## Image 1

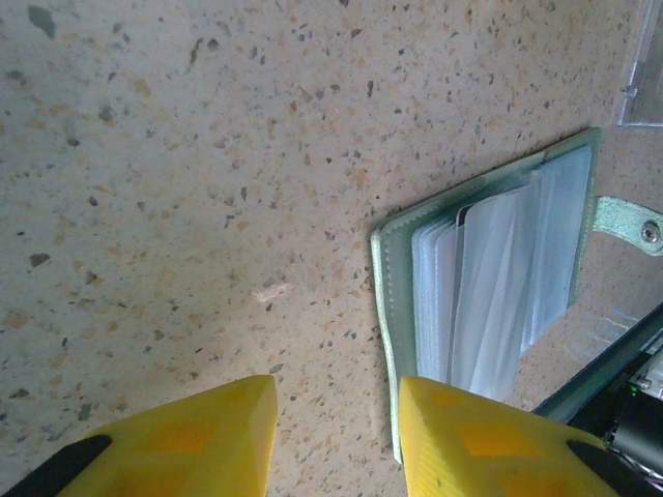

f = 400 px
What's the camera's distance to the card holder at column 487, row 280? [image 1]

Approx. 15.0 centimeters

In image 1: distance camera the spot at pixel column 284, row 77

Approx. 9.3 centimeters

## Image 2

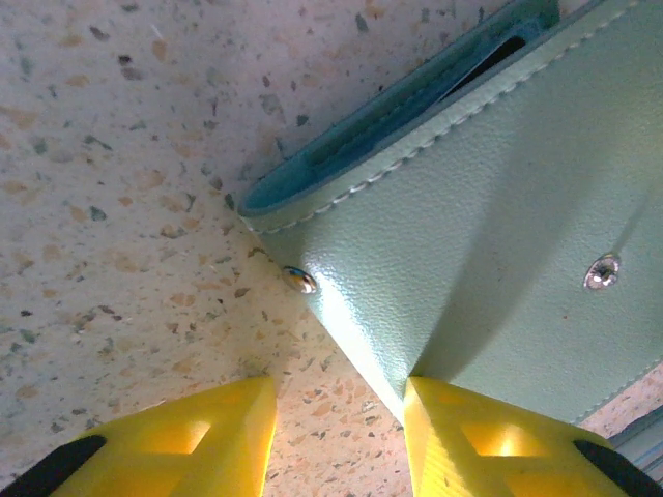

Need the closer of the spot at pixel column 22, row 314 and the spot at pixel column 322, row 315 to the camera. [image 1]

The spot at pixel column 22, row 314

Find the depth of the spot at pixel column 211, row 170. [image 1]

Approx. 8.8 centimeters

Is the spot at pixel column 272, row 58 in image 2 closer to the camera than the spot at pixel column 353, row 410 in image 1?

Yep

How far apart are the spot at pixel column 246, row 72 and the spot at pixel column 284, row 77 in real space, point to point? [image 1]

Approx. 1.0 centimeters

